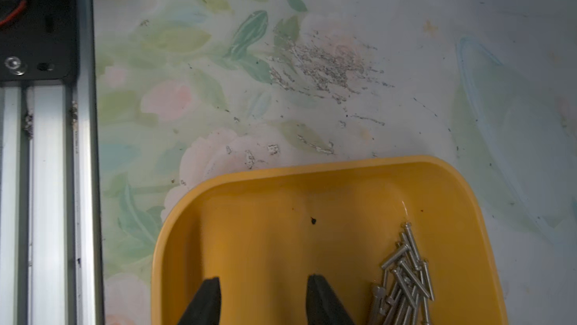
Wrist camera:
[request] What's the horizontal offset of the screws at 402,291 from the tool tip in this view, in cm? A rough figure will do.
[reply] 13 cm to the right
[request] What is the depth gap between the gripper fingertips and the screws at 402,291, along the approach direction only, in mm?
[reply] 100 mm
